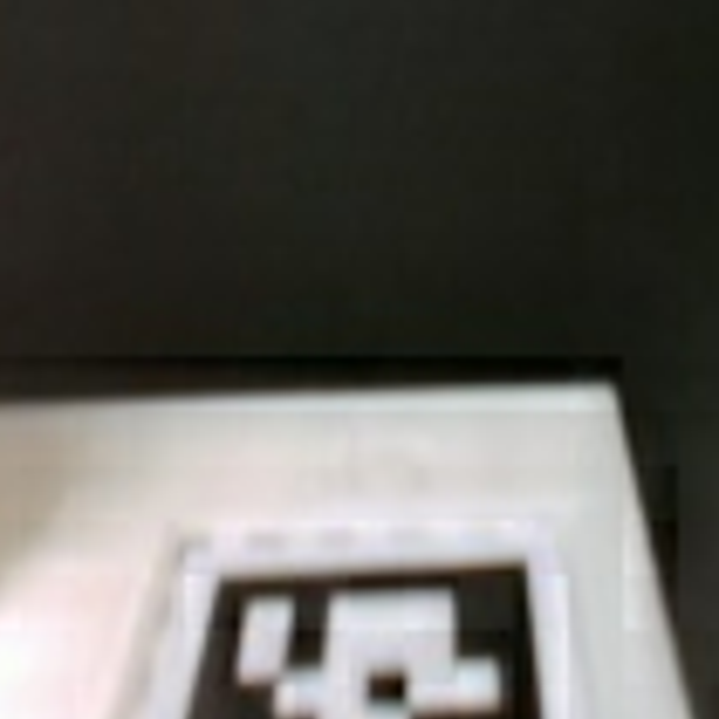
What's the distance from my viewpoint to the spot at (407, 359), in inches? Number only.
3.8
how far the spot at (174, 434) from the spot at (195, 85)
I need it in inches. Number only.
0.8
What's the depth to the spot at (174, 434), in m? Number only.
0.084
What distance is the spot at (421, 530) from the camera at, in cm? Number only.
7.4
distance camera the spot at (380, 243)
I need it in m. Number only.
0.095
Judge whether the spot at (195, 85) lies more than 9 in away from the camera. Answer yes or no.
no
